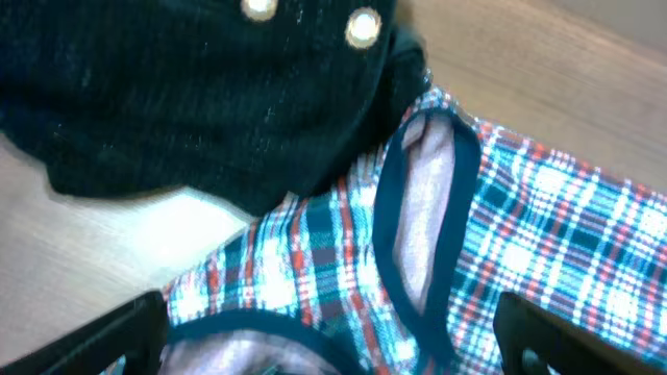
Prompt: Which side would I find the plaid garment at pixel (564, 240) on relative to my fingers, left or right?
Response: From what I can see, right.

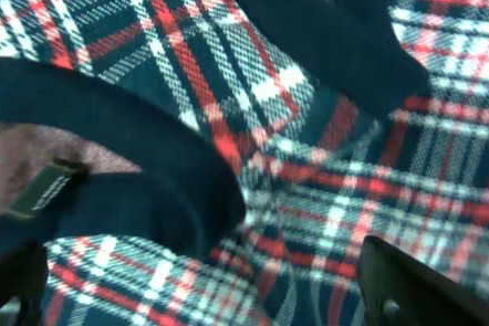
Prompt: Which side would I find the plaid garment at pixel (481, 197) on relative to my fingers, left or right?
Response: From what I can see, right.

